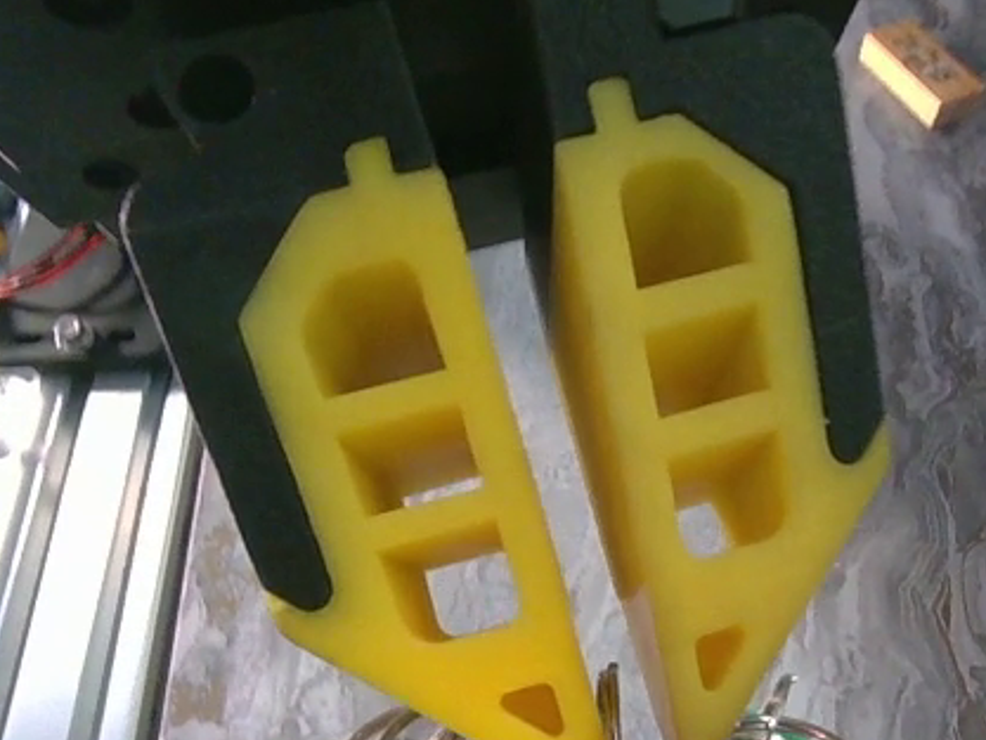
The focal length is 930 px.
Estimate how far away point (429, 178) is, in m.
0.076
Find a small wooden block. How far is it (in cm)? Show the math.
Pixel: (906, 57)
Endpoints: (894, 95), (941, 48)
Apparent size = √((941 − 894)² + (95 − 48)²) = 66 px
Real size ≈ 3.3 cm
Distance = focal length × real size ÷ apparent size = 930 × 3.3 ÷ 66 = 46.5 cm
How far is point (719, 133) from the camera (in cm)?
7.9
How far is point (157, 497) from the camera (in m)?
0.330
